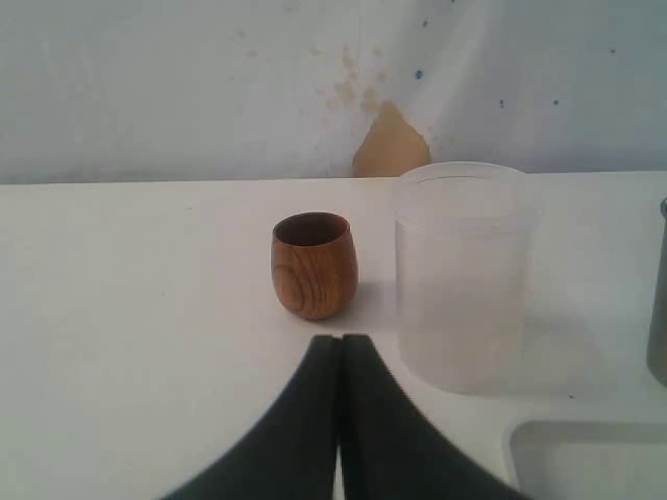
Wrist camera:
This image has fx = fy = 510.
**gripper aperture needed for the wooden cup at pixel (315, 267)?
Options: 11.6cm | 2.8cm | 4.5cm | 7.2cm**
7.2cm

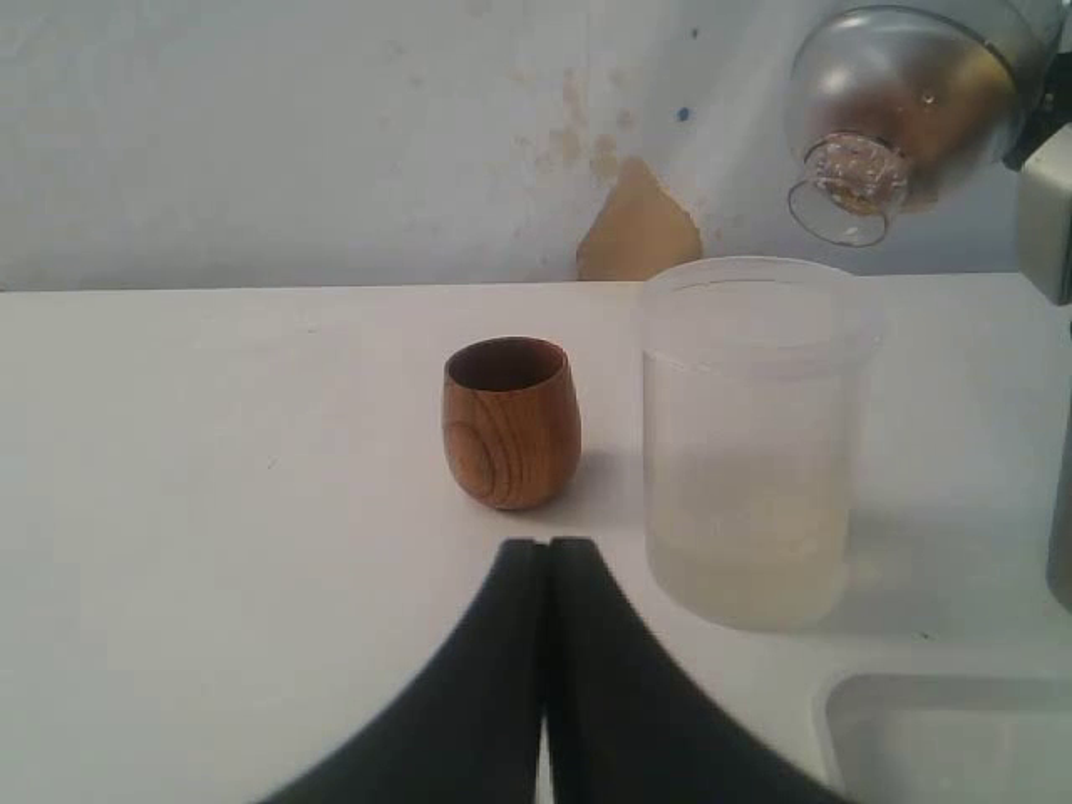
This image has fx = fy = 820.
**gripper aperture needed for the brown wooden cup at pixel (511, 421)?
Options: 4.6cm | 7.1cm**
7.1cm

